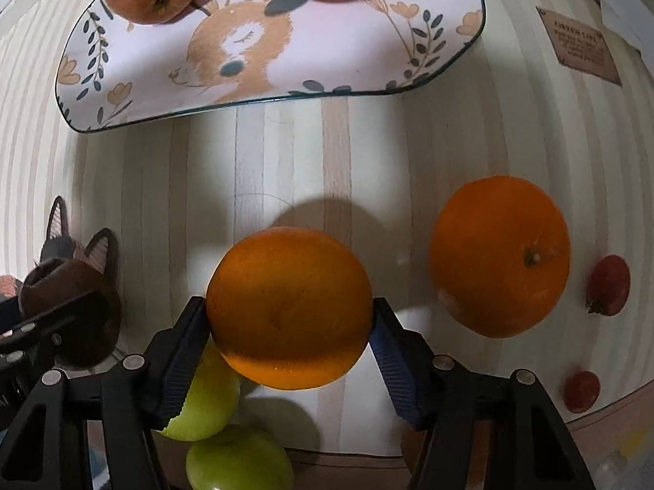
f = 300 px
Prompt: Depth estimate for the plate, please. A rough figure will do. Tell me briefly.
Response: That's 14 centimeters.

Prompt: In the real world, how wide is the tangerine at [290, 301]? A rough figure will do. Tell me briefly.
Response: The tangerine at [290, 301]: about 6 centimeters.

Prompt: What distance separates the plate at [246, 41] from the tangerine at [290, 301]? A rough figure will do. Tell me briefly.
Response: Estimated: 14 centimeters.

